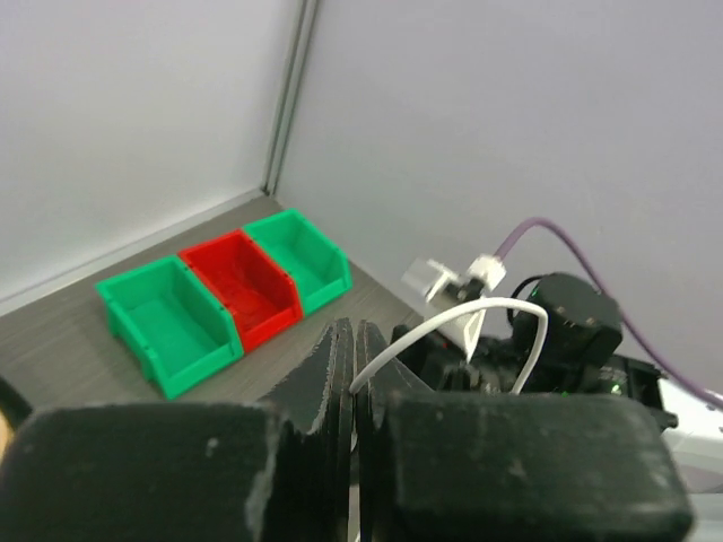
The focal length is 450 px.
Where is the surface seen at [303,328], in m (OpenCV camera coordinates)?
(-0.099, 0.091, 0.744)

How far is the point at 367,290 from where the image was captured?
0.85m

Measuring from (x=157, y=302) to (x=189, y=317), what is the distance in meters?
0.06

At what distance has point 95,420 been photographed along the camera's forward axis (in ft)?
0.11

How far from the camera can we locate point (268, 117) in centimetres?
86.2

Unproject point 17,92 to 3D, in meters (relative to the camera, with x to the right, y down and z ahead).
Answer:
(-0.382, -0.201, 0.485)

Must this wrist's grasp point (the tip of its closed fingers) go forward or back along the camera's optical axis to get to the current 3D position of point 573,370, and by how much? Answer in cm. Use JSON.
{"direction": "forward", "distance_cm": 19.3}

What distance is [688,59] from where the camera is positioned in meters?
0.51

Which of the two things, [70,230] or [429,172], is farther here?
[429,172]

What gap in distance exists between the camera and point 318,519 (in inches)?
2.39

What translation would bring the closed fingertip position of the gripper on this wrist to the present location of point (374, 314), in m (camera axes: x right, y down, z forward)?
(0.025, 0.057, 0.667)

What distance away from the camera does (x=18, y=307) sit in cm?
61.7

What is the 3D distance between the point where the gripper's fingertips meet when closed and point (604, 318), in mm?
245

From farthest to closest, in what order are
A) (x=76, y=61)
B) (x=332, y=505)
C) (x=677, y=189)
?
(x=677, y=189) → (x=76, y=61) → (x=332, y=505)

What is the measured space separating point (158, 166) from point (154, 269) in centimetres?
18.6

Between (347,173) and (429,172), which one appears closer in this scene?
(429,172)

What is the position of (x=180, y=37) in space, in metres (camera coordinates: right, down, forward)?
(-0.251, -0.325, 0.605)

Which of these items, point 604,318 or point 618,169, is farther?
point 618,169

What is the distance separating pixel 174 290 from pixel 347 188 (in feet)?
1.25

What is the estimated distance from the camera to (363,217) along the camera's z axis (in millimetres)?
896

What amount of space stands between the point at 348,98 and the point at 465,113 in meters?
0.22

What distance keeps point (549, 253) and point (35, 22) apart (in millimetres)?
728

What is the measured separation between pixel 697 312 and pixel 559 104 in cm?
35.6

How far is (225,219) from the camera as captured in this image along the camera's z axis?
868mm

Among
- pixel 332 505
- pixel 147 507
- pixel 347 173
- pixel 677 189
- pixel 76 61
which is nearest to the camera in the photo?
pixel 147 507

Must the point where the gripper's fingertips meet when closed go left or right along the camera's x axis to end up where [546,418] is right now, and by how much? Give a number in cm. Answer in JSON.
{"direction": "right", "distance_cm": 1.7}

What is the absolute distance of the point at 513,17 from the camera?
59.2 centimetres
